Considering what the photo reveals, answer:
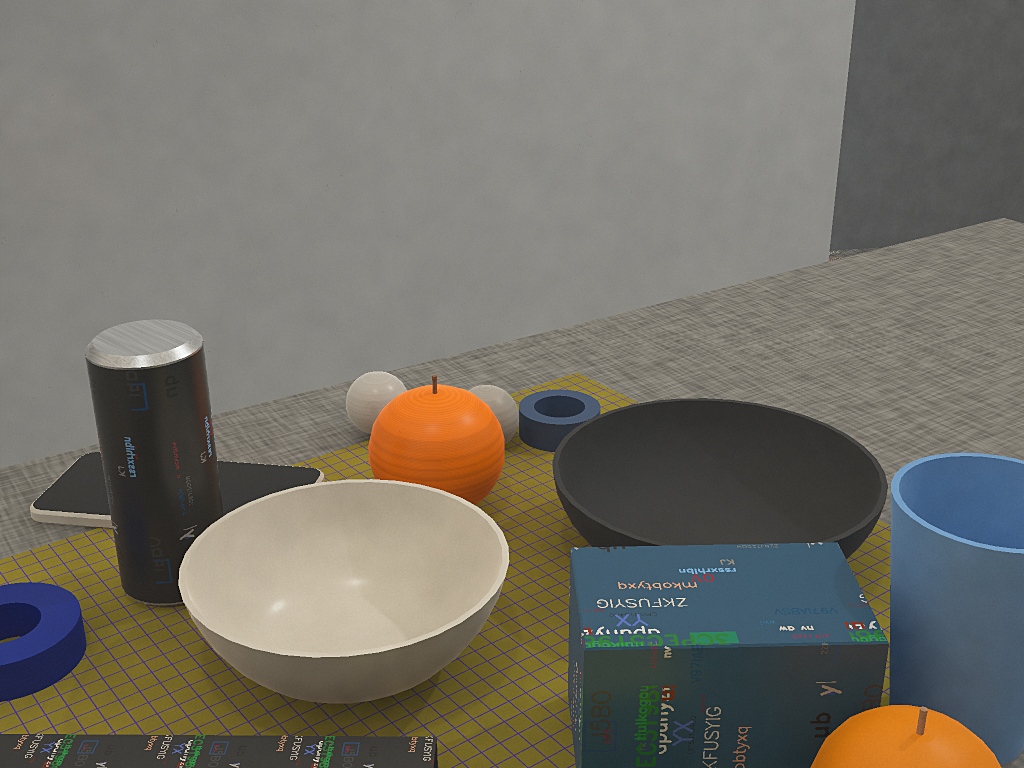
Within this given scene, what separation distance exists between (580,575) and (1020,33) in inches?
122.53

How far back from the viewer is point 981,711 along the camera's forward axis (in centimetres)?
48.6

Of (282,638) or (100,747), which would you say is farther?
(282,638)

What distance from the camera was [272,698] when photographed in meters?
0.54

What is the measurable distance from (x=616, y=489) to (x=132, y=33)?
0.52 meters

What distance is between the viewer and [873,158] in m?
3.23

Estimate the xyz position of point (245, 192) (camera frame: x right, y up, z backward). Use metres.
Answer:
(-0.217, 0.156, -1.009)

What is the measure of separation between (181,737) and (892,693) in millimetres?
291

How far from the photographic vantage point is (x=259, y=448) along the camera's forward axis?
0.76 meters

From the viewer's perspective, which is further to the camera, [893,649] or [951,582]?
[893,649]

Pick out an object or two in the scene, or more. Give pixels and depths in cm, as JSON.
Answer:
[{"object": "box", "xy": [717, 654], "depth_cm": 45.2}, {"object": "ball", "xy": [371, 397], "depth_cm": 75.6}]

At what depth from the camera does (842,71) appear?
52.57 inches

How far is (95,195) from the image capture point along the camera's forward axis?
943 millimetres

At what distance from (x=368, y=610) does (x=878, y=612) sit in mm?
247

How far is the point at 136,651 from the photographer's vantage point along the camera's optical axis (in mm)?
575

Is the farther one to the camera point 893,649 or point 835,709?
point 893,649

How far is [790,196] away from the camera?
53.45 inches

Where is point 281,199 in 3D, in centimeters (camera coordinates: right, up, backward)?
(-19.1, 15.3, -102.8)
